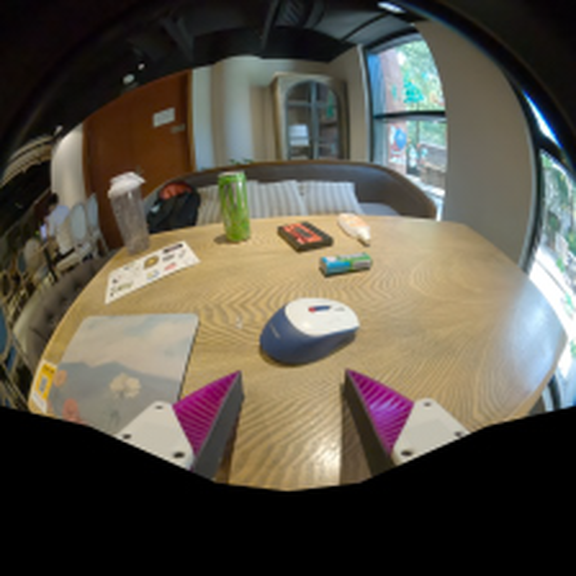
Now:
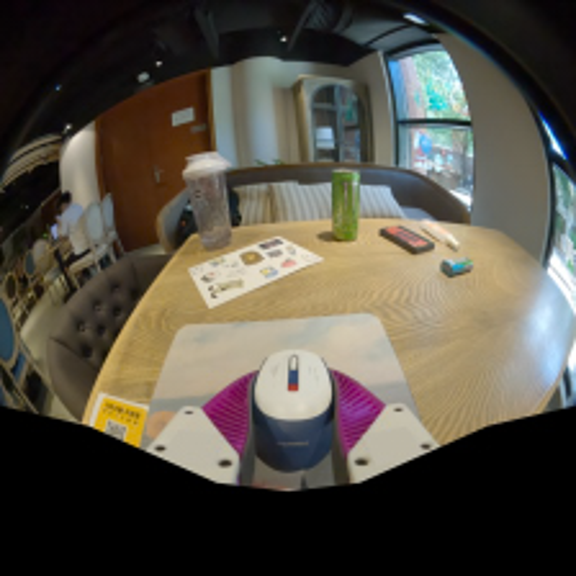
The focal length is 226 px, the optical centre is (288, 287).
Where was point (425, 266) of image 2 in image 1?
[302, 264]
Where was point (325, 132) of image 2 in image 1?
[299, 129]
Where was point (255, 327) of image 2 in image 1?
[118, 320]
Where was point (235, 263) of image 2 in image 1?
[138, 267]
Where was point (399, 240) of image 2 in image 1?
[289, 237]
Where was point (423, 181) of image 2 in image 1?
[390, 176]
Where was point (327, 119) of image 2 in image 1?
[302, 116]
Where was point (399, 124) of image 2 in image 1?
[375, 119]
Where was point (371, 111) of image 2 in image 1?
[348, 107]
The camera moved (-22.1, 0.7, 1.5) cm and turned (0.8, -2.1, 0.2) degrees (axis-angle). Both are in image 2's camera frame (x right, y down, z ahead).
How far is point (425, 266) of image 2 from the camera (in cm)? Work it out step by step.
In image 1: (302, 264)
Lens distortion: too large to triangulate
Estimated depth ~ 36.6 cm
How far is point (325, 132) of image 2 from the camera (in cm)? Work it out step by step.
In image 1: (299, 129)
Lens distortion: too large to triangulate
Estimated depth ~ 204.6 cm
